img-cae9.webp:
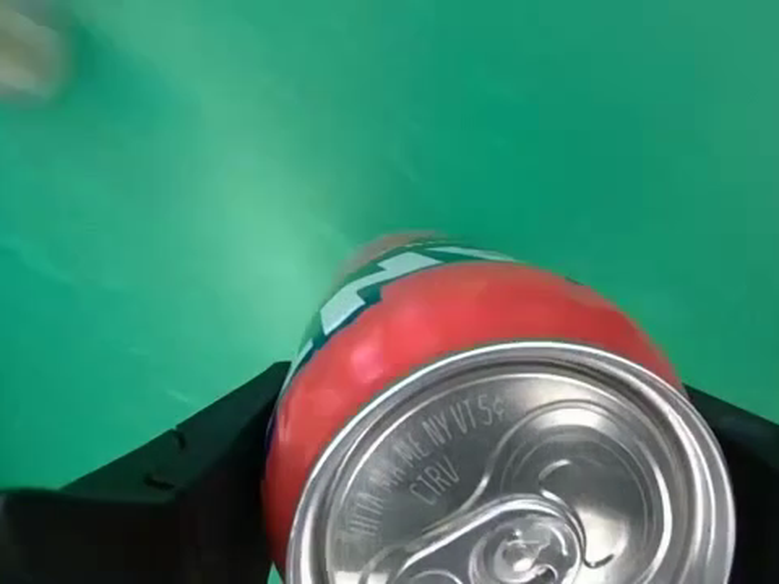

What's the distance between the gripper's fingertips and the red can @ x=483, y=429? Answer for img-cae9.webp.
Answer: 4.7 cm
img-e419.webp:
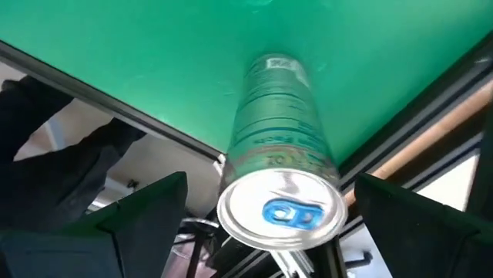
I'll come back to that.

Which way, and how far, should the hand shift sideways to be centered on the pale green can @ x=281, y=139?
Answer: right 0.3 cm
